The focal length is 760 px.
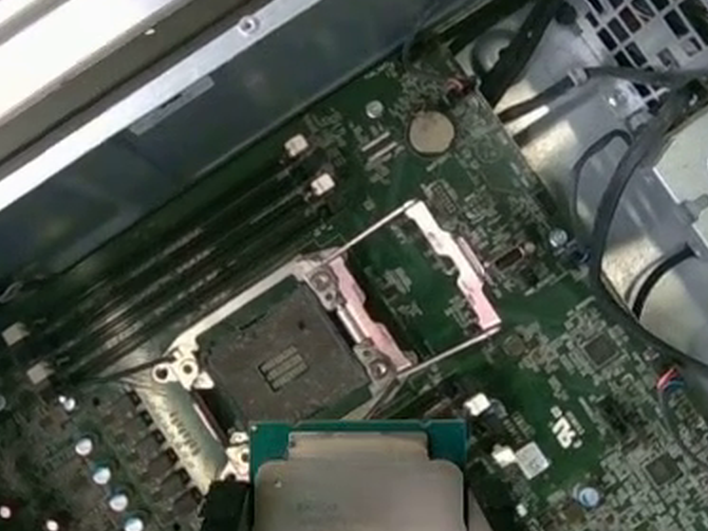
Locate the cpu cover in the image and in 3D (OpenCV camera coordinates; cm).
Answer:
[424, 275], at (3.1, 0.4, 34.2)

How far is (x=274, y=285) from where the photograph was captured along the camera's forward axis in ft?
1.107

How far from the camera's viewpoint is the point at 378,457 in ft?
0.519

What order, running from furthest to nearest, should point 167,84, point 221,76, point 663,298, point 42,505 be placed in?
point 663,298
point 42,505
point 221,76
point 167,84

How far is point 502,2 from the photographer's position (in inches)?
14.10

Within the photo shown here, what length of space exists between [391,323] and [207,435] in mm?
96

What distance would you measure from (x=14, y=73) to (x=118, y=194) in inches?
4.87

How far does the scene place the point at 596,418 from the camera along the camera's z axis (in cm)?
34.3

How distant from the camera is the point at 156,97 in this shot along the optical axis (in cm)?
19.1

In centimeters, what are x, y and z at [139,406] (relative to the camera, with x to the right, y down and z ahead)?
(-9.6, 6.3, 33.5)

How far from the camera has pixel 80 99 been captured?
0.617ft

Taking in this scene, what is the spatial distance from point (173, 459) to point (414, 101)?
0.194 m

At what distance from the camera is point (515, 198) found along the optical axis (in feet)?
1.128

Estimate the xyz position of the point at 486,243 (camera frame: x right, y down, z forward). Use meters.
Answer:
(0.059, -0.010, 0.343)

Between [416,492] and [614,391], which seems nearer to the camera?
[416,492]

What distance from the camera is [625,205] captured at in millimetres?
359

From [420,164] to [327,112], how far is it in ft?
0.159

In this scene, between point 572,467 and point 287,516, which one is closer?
point 287,516
